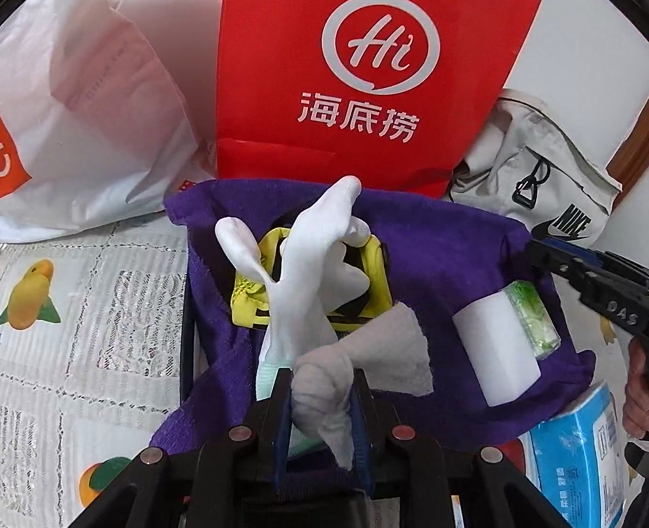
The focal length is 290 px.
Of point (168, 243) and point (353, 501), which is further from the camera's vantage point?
point (168, 243)

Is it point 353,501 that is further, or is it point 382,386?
point 382,386

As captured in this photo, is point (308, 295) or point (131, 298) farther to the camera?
point (131, 298)

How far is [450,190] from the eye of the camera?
13.55 inches

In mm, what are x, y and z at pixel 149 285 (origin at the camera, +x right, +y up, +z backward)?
(-124, -12, -182)

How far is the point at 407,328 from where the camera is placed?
0.439ft

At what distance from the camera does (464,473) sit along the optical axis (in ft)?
0.186

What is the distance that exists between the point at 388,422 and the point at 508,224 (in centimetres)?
29.2

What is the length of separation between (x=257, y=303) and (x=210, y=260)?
3.8cm

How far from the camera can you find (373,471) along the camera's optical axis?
0.194 feet

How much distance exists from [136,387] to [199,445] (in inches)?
2.66

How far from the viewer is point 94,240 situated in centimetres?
19.0

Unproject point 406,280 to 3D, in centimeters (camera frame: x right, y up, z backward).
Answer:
(6.7, -1.3, -23.2)

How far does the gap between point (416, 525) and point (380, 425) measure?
0.123ft

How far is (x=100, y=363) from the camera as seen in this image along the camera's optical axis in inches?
5.47

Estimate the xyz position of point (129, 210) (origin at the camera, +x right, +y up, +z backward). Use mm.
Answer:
(-150, 47, -189)

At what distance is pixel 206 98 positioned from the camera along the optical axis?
0.208m

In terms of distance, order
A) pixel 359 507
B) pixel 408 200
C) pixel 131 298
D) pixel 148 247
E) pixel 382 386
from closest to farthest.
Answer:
pixel 359 507
pixel 382 386
pixel 131 298
pixel 148 247
pixel 408 200

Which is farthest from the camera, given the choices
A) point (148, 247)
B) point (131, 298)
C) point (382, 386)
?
point (148, 247)

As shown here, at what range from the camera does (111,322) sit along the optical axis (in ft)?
0.516

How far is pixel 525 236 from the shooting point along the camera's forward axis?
274 mm

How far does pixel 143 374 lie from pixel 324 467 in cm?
12.1

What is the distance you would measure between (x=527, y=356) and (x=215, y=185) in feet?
0.895
